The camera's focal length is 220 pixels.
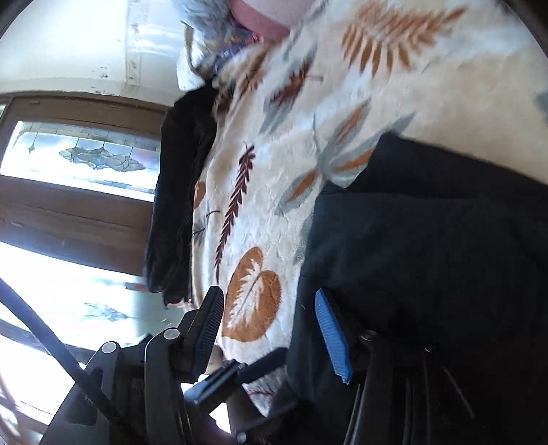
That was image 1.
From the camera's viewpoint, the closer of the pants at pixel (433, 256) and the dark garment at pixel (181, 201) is the pants.
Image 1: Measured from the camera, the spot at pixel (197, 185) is 21.9 inches away.
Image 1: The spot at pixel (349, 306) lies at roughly 4.2 inches from the camera.
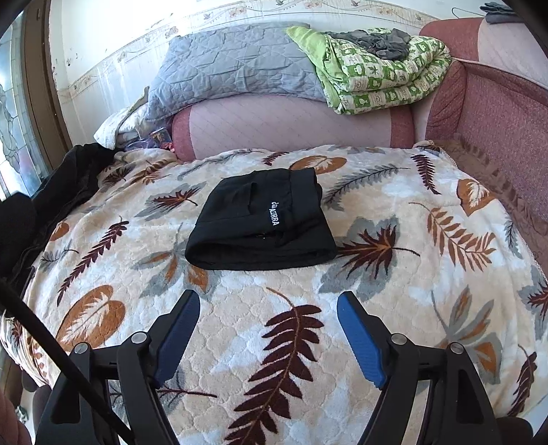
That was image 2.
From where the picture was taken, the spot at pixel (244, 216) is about 11.4 inches away.
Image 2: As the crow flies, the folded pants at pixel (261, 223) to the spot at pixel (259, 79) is 19.3 inches.
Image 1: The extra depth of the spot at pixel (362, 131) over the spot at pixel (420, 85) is 1.9 inches.
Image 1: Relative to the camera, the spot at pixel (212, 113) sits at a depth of 26.9 inches.
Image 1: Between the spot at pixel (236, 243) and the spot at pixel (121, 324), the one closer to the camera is the spot at pixel (236, 243).
